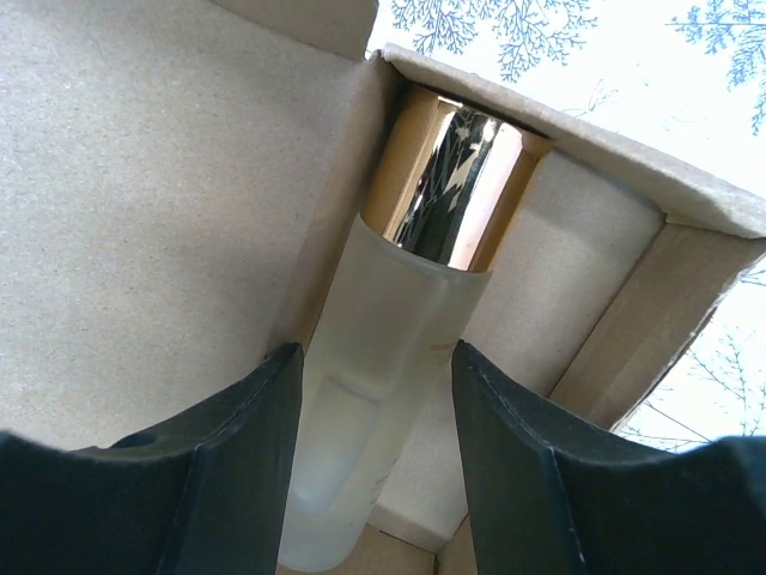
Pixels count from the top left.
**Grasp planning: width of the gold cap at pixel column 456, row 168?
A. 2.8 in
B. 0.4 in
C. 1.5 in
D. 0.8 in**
C

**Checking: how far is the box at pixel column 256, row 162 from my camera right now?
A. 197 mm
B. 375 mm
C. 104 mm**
C

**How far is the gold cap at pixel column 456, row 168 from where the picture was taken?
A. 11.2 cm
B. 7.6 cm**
A

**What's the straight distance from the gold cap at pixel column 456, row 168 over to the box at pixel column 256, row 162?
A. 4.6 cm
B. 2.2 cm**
A

